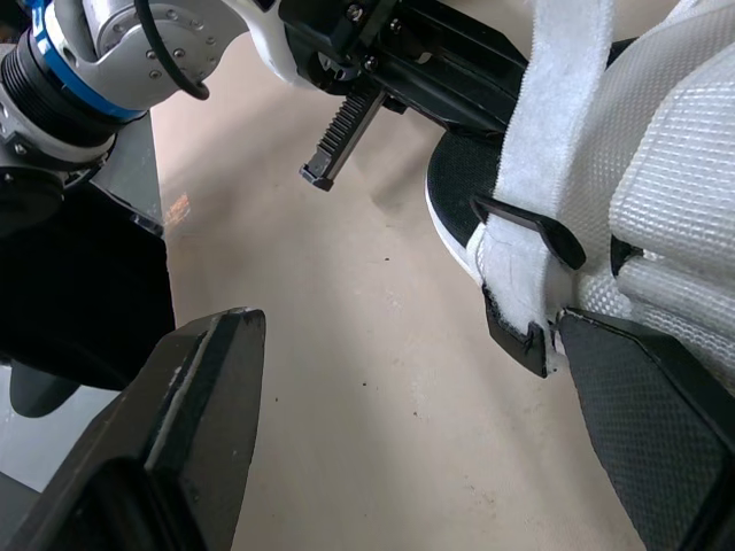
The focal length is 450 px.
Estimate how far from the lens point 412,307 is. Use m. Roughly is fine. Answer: 0.17 m
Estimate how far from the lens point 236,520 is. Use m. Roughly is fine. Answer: 0.07 m
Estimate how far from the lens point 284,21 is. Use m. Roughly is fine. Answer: 0.15 m
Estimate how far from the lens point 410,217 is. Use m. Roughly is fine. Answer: 0.19 m
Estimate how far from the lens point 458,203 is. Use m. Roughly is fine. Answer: 0.14 m
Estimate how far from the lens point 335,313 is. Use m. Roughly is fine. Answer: 0.19 m
